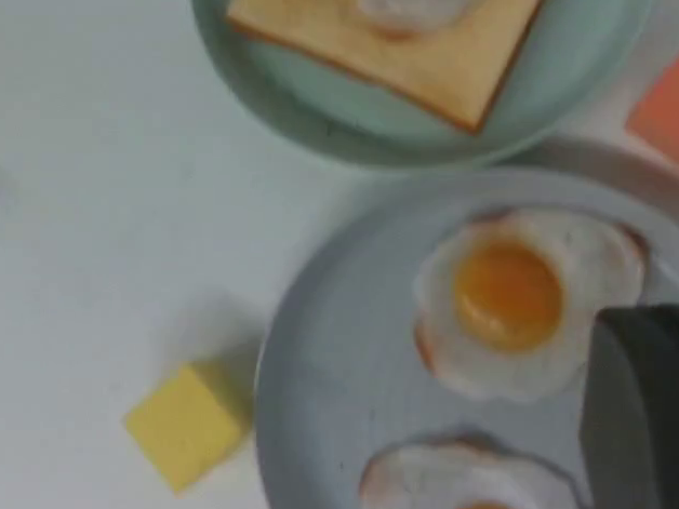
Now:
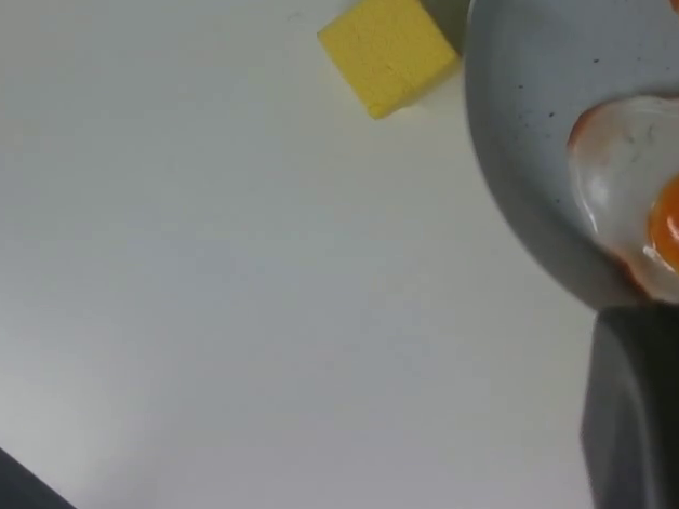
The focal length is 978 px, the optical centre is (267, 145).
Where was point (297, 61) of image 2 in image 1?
[120, 430]
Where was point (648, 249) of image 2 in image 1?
out of view
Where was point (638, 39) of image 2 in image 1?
[404, 394]
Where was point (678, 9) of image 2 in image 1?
[429, 368]
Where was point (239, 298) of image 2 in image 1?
out of view
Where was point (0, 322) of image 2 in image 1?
out of view
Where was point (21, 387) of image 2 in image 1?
out of view
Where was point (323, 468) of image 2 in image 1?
out of view
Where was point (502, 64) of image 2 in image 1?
[294, 424]
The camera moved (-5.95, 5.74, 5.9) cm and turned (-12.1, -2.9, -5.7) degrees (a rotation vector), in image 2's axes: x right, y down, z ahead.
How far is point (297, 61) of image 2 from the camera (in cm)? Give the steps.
Same point in image 1: (120, 430)
Lens distortion: small
Without the rotation = (120, 430) rotated by (12.1, 2.9, 5.7) degrees = (158, 202)
Shift in y = 202 − 61 = 141 px
Pixels from centre = 202 − 145 = 57 px
Depth = (focal length × move down − pixels from centre × move ahead) / shift = (978 × 5.74 − 57 × 5.9) / 141 = (5613.72 − 336.3) / 141 = 5277.42 / 141 = 37.4 cm
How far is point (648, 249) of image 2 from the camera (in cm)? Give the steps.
Same point in image 1: out of view, so can't triangulate
Estimated depth ≈ 33.3 cm
